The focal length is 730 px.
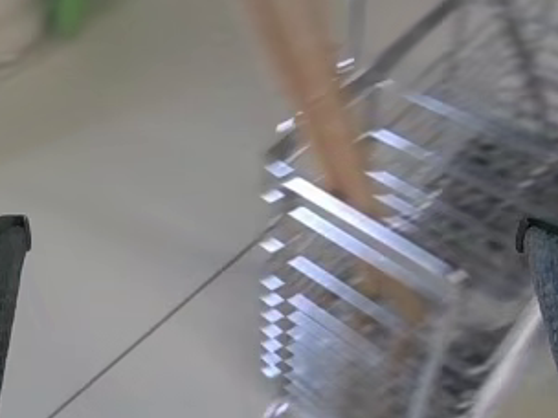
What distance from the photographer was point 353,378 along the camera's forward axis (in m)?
0.283

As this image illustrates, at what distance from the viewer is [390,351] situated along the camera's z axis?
0.255 meters

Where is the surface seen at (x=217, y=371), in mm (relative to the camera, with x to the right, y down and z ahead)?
(-29, 75, 335)

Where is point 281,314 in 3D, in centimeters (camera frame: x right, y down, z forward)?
(0.0, 4.0, 28.3)

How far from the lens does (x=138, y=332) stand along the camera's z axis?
1.144 feet

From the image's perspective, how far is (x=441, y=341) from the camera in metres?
0.202

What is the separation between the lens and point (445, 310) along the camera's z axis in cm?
18.9

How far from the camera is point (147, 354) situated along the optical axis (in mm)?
340

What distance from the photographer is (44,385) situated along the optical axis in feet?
1.074

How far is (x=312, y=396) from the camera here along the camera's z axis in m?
0.314

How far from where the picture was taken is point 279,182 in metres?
0.217
